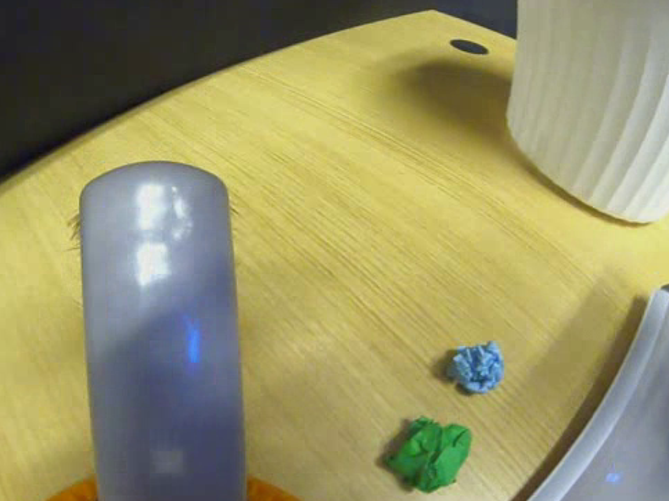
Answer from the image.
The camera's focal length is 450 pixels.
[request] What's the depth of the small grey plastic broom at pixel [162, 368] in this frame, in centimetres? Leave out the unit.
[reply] 7.7
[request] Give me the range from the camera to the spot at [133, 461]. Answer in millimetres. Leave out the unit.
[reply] 71
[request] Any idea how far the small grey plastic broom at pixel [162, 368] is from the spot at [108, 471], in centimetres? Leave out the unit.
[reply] 3.0
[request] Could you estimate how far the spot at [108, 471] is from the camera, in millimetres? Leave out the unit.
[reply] 72
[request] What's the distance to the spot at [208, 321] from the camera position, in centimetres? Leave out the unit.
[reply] 8.5
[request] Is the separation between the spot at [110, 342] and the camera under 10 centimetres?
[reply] Yes.
